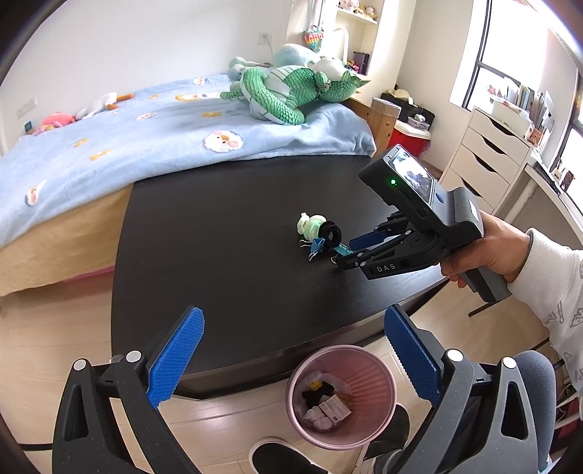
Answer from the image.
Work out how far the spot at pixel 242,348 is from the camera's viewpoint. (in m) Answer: 0.208 metres
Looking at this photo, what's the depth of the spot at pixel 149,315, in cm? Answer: 21.0 centimetres
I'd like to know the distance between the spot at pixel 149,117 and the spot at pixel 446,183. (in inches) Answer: 53.8 inches
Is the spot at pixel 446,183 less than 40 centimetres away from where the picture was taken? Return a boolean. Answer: false
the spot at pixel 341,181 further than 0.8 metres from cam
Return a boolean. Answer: false
